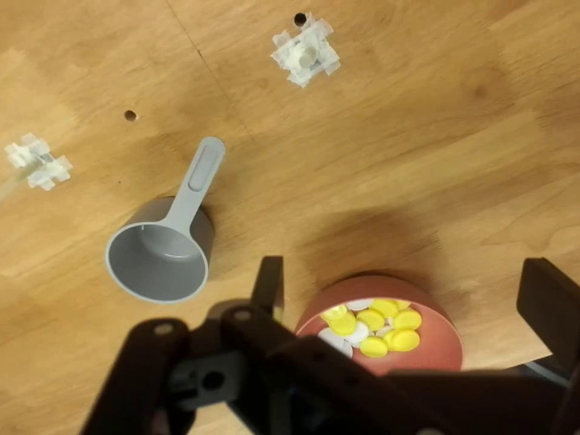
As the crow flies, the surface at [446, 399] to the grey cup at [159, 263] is 38.2 centimetres.
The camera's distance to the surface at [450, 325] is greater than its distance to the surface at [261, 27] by 5.9 centimetres.
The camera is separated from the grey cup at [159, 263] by 43.5 centimetres.
